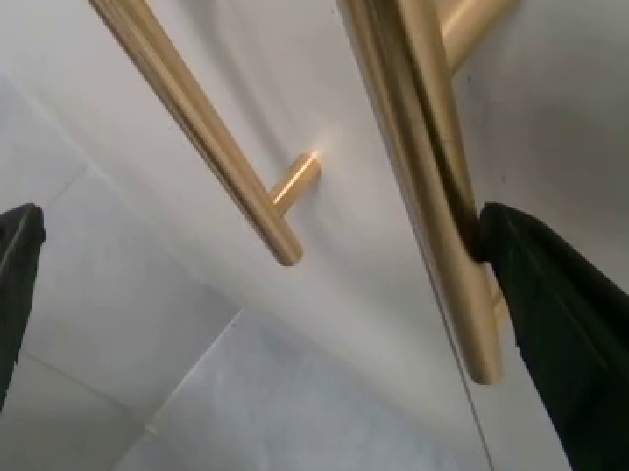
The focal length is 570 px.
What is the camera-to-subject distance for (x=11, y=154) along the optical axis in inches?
18.50

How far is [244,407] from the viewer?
0.784 meters

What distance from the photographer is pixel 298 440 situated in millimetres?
739

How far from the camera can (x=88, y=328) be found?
651 mm

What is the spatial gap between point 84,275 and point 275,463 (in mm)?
344

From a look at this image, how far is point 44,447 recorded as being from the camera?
0.681m

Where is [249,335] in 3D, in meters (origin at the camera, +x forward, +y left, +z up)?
(0.832, 0.095, -0.145)

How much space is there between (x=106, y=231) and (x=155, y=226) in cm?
5.5

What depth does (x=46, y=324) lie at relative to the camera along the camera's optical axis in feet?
1.984

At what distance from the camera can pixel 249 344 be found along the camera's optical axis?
2.720 ft

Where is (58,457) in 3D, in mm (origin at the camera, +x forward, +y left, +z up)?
(706, 333, -292)

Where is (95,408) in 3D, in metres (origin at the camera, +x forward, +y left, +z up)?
(0.713, 0.284, -0.227)

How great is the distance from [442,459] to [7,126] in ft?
1.870

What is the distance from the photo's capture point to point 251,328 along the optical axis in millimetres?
835

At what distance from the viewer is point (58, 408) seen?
26.41 inches
